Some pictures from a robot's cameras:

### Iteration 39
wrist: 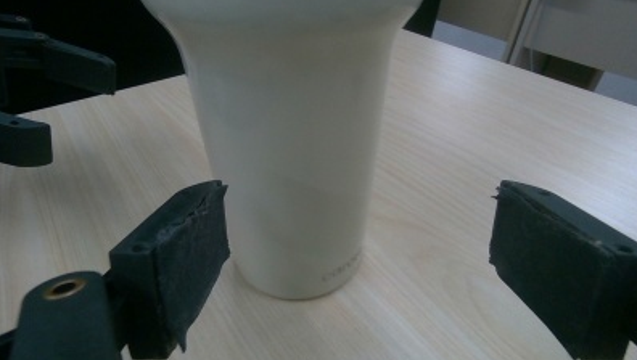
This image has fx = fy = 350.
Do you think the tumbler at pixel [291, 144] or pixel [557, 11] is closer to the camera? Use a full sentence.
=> Comparing the tumbler at pixel [291, 144] with pixel [557, 11], the nearer to the camera is the tumbler at pixel [291, 144].

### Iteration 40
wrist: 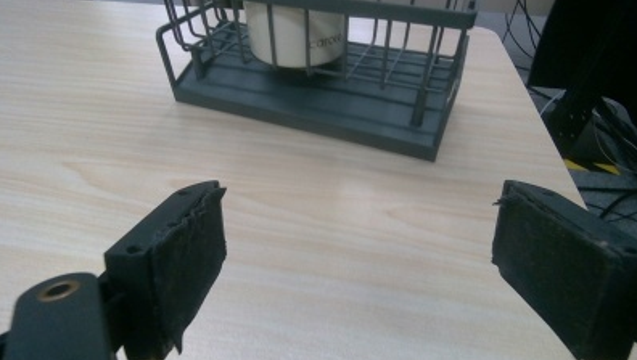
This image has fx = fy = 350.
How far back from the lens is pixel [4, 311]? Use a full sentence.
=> The distance from the camera to pixel [4, 311] is 17.8 centimetres.
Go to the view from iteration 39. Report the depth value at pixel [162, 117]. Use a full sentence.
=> From where the picture was taken, pixel [162, 117] is about 32.9 centimetres away.
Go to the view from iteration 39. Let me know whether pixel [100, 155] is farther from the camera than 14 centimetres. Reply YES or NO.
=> YES.
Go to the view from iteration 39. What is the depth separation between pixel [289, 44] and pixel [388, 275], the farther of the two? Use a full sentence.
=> The depth of pixel [388, 275] minus the depth of pixel [289, 44] comes out to 10.0 centimetres.
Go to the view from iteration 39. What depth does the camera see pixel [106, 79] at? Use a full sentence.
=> From where the picture was taken, pixel [106, 79] is about 22.6 centimetres away.
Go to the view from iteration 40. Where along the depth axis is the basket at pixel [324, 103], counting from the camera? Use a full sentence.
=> Measured from the camera, the basket at pixel [324, 103] is 28.1 centimetres away.
